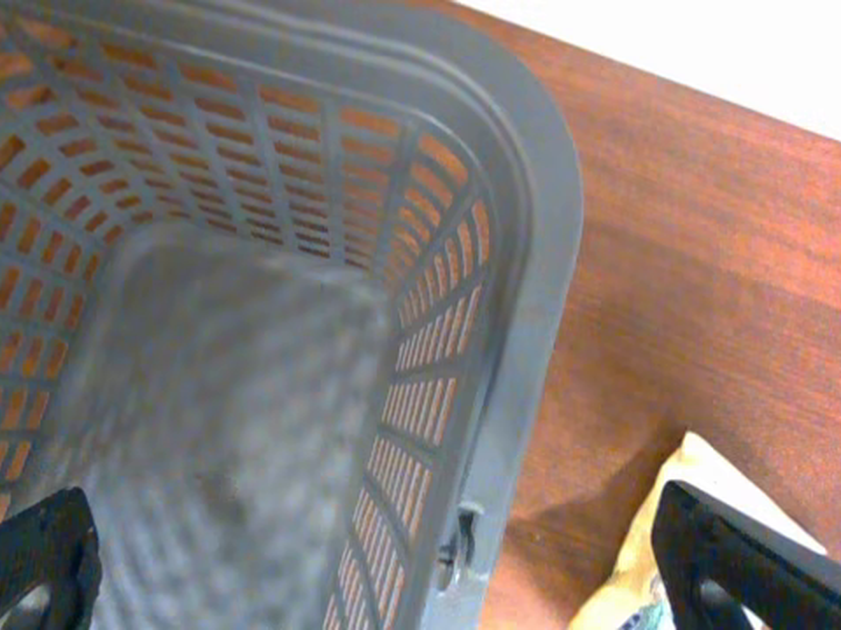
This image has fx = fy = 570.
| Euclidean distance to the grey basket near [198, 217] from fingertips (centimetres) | 37 |
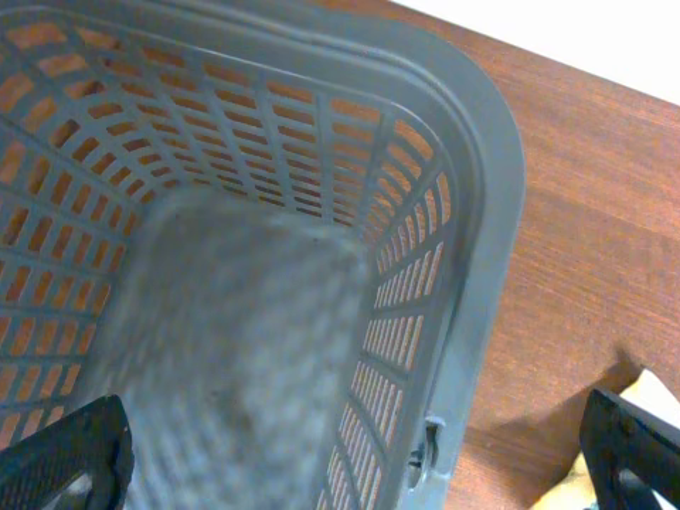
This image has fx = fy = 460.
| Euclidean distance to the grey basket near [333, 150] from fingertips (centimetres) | 21 |
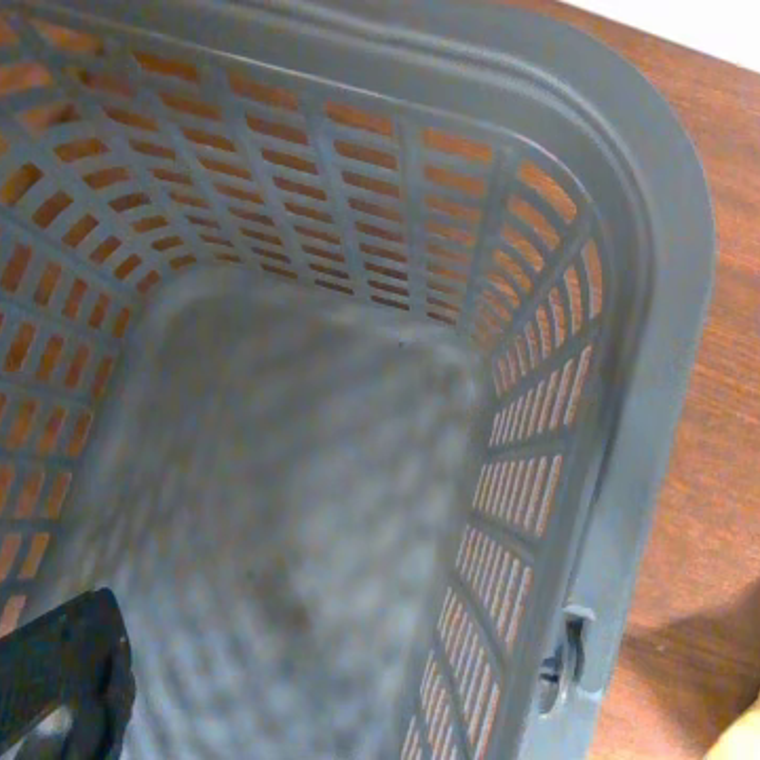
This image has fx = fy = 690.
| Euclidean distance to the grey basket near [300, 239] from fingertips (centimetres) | 30 |
